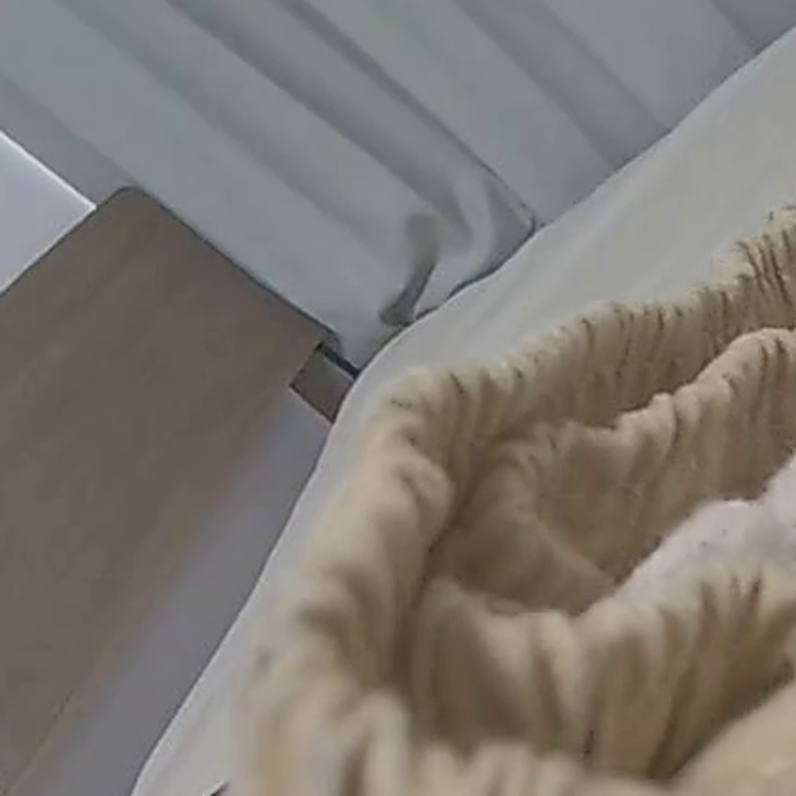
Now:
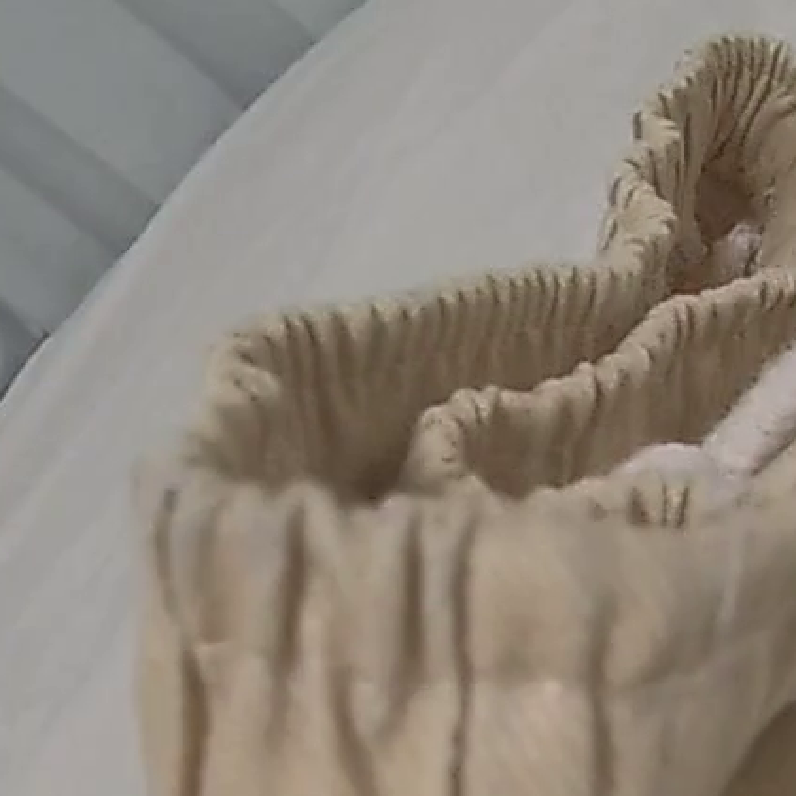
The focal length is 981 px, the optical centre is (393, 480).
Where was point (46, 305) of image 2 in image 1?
[543, 200]
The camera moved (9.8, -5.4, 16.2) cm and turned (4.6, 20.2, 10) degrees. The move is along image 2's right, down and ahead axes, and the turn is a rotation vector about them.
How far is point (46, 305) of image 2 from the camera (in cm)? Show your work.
Same point in image 1: (543, 200)
Lens distortion: too large to triangulate
Depth by eye ≈ 111.8 cm
